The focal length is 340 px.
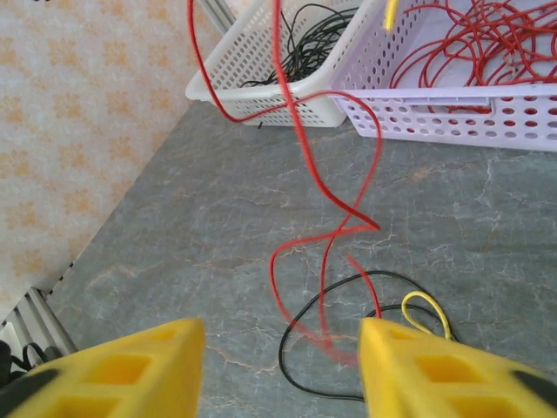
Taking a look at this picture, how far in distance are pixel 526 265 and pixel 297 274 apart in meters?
0.198

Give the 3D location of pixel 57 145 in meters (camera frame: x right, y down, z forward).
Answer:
(-0.429, -0.115, 0.646)

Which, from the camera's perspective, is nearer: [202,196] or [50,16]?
[202,196]

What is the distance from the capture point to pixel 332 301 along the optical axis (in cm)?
31.6

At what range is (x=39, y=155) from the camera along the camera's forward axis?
627 millimetres

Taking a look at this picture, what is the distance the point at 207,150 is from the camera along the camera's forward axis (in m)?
0.593

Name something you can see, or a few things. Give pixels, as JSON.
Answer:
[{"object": "blurred red strand", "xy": [300, 131]}]

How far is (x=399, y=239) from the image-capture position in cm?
31.5

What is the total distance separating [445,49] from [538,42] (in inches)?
3.65

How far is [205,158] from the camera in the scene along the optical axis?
58.0 centimetres

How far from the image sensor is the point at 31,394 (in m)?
0.057

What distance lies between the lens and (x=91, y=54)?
65.5 centimetres

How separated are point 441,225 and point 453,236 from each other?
1.5cm

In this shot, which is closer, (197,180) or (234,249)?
(234,249)

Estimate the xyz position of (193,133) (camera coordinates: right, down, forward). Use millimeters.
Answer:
(-171, -140, 656)

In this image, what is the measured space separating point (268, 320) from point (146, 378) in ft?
0.958

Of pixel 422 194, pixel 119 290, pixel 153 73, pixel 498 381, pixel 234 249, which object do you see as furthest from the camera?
pixel 153 73

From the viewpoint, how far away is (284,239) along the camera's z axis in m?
0.389
